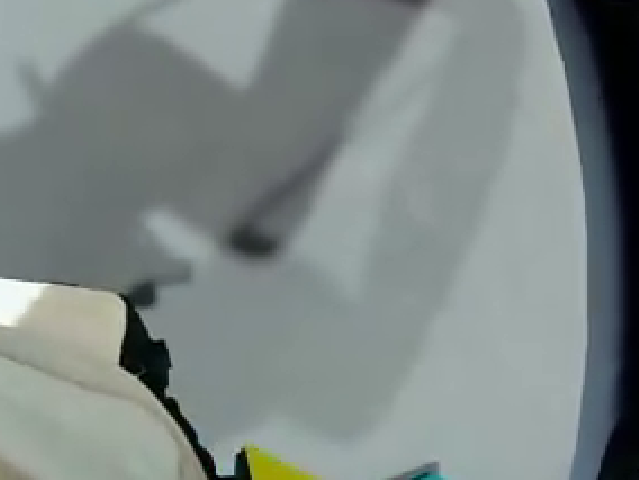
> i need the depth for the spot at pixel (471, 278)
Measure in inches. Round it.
Around 17 inches.
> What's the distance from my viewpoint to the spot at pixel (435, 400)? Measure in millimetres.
About 421 millimetres from the camera.
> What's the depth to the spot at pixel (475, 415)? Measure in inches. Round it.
I'd say 18 inches.
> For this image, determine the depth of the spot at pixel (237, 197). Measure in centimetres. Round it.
The depth is 34 centimetres.
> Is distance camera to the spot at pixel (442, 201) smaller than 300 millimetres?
no
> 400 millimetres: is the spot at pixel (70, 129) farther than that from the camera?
no
